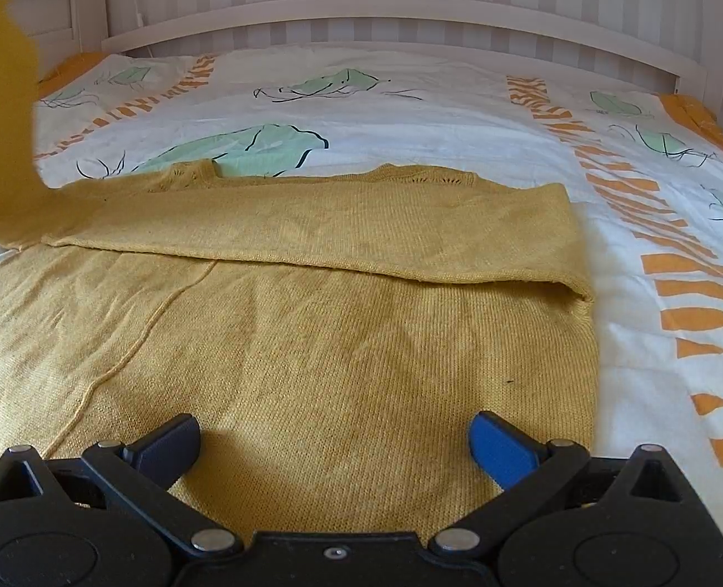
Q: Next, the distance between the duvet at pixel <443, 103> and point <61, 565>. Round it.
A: ~0.64 m.
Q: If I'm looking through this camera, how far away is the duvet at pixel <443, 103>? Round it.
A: ~0.56 m.
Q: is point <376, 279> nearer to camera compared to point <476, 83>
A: Yes.
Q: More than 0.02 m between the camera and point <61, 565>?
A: Yes.
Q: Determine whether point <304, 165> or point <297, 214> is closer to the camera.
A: Point <297, 214>.
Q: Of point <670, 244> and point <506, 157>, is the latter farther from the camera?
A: Yes.
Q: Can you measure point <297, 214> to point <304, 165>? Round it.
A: ~0.11 m.
